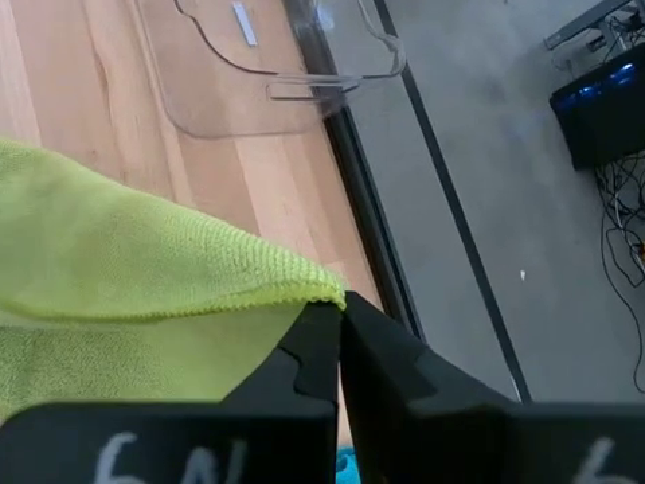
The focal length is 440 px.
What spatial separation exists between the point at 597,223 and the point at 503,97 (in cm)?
87.0

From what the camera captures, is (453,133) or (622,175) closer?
(453,133)

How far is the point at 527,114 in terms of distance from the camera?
2.36 m

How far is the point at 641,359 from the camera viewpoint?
7.667ft

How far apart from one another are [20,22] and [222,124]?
0.16 metres

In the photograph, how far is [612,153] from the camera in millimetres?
2409

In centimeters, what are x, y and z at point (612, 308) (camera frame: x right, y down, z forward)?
(146.7, 33.8, 231.0)

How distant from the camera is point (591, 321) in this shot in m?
2.18

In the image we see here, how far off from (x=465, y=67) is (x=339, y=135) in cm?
202.9

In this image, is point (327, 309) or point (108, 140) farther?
point (108, 140)

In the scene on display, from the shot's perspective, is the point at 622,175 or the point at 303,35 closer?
the point at 303,35

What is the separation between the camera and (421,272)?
1.65 metres

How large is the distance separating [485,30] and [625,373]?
1873mm

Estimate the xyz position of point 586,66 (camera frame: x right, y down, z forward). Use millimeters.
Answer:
(1654, -1104, 2833)

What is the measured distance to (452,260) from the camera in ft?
5.77

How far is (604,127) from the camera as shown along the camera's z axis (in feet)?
7.87

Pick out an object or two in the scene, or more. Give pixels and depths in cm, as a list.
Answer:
- lime towel [317, 285]: 9.9 cm

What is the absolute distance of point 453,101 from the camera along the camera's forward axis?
2.04 m
